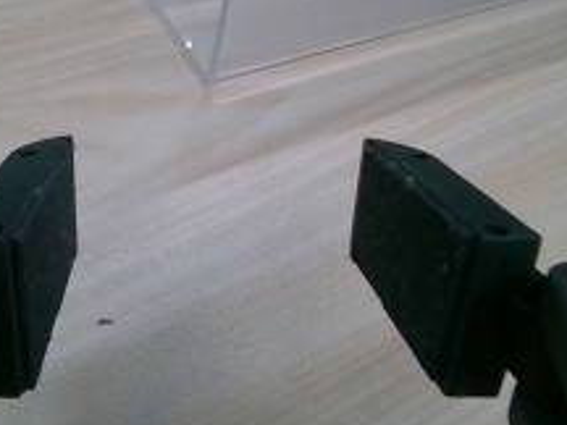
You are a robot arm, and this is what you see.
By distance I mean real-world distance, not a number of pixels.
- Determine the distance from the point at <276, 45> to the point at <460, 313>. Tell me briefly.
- approx 11.8 cm
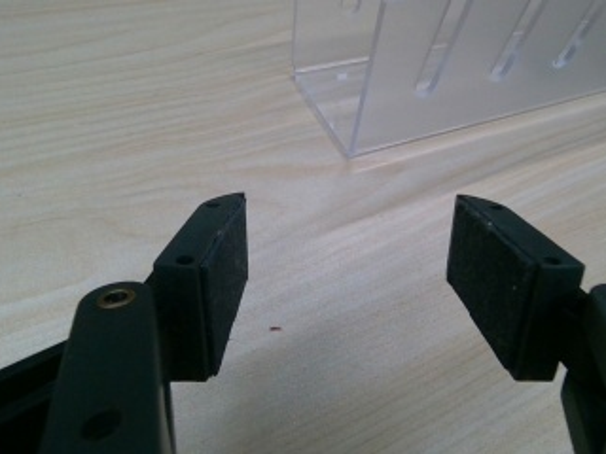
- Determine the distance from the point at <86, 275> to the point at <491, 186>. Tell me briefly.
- approx 16.4 cm
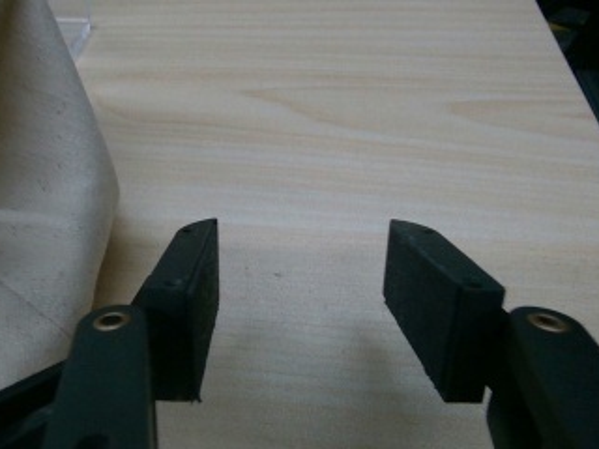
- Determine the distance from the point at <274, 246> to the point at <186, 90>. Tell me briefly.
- approx 8.9 cm
